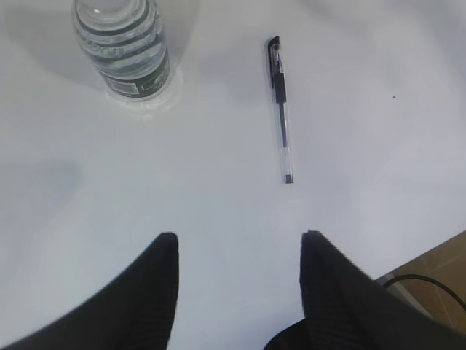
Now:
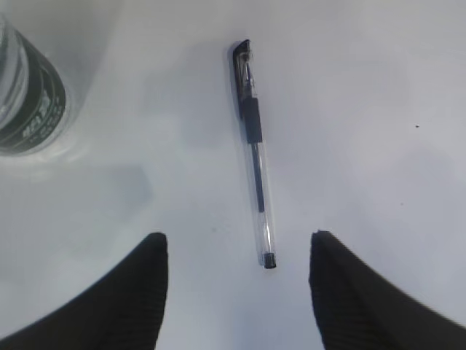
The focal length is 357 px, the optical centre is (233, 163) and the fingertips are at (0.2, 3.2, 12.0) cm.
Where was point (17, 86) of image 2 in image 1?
[159, 55]
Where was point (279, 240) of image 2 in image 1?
[296, 166]
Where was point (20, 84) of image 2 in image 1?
[161, 55]
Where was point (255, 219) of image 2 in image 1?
[280, 152]
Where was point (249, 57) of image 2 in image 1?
[279, 47]
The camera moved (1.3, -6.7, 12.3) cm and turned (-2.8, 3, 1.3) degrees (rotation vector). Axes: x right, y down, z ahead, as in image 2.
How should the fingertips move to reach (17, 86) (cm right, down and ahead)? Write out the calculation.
In image 1: (159, 55)
Lens distortion: small
With the camera's turn undone = (159, 55) rotated by (2.8, -3, -1.3) degrees = (135, 36)
Disparity in x = 135 - 17 = 118 px
Pixels from centre = 135 - 233 = -98 px
Depth = (focal length * move right - pixels from centre * move ahead) / disparity = (357 * 1.3 - (-98) * 12.3) / 118 = (464.1 - (-1205.4)) / 118 = 1669.5 / 118 = 14.1 cm
Right of the camera = (x - centre x) * depth / focal length = (17 - 233) * 14.1 / 357 = -8.5 cm
Down from the camera = (y - centre y) * depth / focal length = (86 - 163) * 14.1 / 357 = -3.0 cm
From the fingertips = (right, down, depth) - fingertips = (-8.5, -3.0, 14.1) - (0.2, 3.2, 12.0) = (-8.7, -6.2, 2.1) cm
Between the fingers? no
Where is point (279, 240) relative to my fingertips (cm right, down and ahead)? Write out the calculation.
In image 1: (296, 166)
Lens distortion: small
With the camera's turn undone = (296, 166) rotated by (2.8, -3, -1.3) degrees = (277, 147)
Disparity in y = 147 - 240 = -93 px
Pixels from centre = 147 - 163 = -16 px
Depth = (focal length * move down - pixels from centre * move ahead) / disparity = (357 * (-6.7) - (-16) * 12.3) / (-93) = (-2391.9 - (-196.8)) / (-93) = -2195.1 / (-93) = 23.6 cm
Right of the camera = (x - centre x) * depth / focal length = (279 - 233) * 23.6 / 357 = 3.0 cm
Down from the camera = (y - centre y) * depth / focal length = (240 - 163) * 23.6 / 357 = 5.1 cm
From the fingertips = (right, down, depth) - fingertips = (3.0, 5.1, 23.6) - (0.2, 3.2, 12.0) = (2.8, 1.9, 11.6) cm
Between the fingers? no
